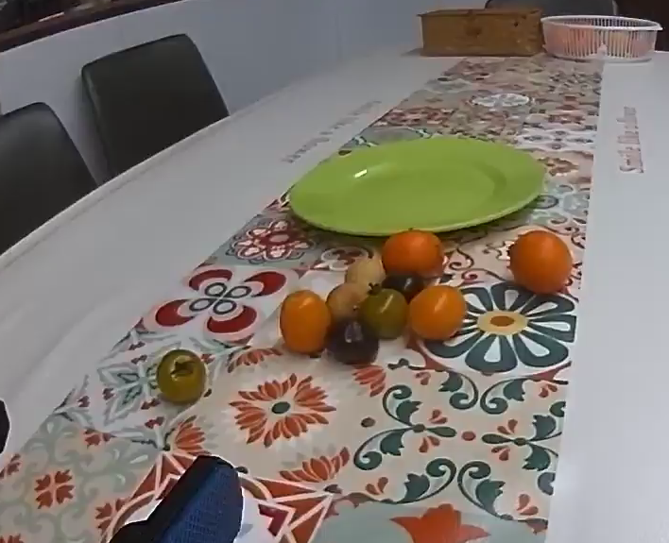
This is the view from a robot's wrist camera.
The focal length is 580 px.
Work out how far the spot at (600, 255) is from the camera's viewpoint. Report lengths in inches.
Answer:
Approximately 15 in.
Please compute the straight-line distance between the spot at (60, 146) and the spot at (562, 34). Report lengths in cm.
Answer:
Approximately 103 cm.
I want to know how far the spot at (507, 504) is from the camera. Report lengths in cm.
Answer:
Approximately 22 cm.
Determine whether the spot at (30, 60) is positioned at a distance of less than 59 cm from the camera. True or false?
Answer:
False.
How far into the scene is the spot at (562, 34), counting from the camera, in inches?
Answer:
Approximately 42 in.
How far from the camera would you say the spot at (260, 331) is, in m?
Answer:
Approximately 0.37 m.
